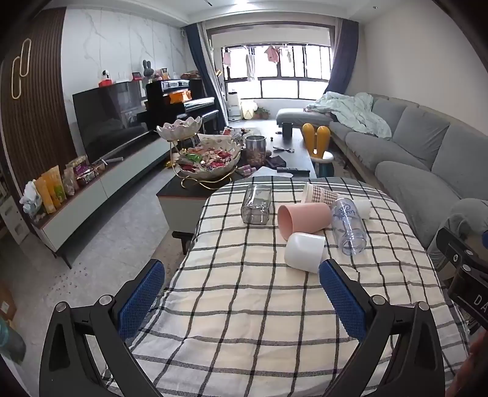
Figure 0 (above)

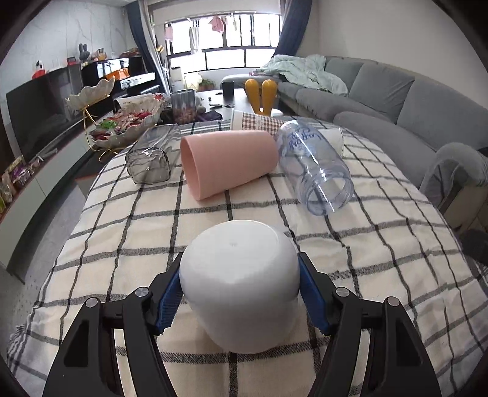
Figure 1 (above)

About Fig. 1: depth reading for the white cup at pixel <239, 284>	0.074 m
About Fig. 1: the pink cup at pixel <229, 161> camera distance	0.189 m
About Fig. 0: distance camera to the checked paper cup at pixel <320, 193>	0.421 m
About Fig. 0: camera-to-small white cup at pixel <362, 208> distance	0.393 m
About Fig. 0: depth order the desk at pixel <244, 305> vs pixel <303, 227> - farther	Pixel <303, 227>
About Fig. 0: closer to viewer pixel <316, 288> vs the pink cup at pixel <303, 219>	Pixel <316, 288>
